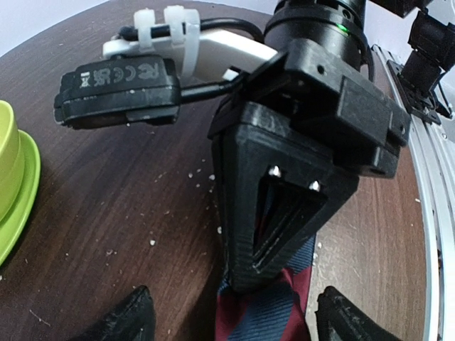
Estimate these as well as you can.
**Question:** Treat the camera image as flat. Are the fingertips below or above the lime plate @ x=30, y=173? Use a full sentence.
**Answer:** In the camera image, the fingertips are below the lime plate @ x=30, y=173.

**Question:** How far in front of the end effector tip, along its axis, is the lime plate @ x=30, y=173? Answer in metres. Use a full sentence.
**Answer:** Only counting the approach direction, the lime plate @ x=30, y=173 is forward of the fingertip plane by 0.056 m.

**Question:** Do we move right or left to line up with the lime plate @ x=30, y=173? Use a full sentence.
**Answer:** To grasp the lime plate @ x=30, y=173, the jaws have to slide left.

